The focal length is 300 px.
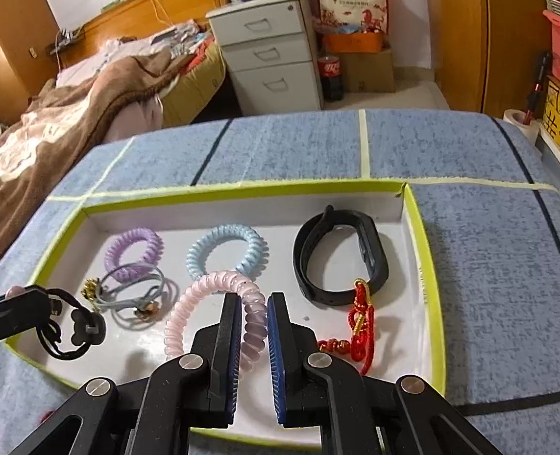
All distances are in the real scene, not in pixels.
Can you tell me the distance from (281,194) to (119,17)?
201.7cm

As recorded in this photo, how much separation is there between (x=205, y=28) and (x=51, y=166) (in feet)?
3.954

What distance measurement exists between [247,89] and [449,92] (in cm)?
94.0

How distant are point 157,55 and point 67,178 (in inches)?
41.70

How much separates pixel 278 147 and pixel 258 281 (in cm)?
14.8

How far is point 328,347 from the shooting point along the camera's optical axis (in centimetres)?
14.2

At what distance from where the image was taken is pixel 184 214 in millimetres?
225

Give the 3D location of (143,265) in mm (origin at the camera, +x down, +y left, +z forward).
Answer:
(28, 101, 207)

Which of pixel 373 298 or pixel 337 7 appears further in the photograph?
pixel 337 7

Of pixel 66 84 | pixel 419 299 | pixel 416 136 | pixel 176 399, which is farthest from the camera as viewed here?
pixel 66 84

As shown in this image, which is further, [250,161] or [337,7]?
[337,7]

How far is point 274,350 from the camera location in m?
0.087

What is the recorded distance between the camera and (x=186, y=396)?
6.6 centimetres

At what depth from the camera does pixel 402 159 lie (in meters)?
0.239

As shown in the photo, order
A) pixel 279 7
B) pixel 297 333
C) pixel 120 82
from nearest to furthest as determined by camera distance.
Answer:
pixel 297 333
pixel 120 82
pixel 279 7

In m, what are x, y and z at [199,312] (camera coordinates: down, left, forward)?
(0.052, 0.049, 0.175)

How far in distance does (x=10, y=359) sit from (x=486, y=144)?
48.5cm

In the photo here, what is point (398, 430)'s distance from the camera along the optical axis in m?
0.060

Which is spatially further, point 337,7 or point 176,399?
point 337,7

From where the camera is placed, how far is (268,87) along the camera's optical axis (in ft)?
4.128

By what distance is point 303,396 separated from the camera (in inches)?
2.76

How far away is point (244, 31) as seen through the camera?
41.23 inches

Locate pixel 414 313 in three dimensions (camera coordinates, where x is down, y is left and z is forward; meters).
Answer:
(0.047, -0.076, 0.152)
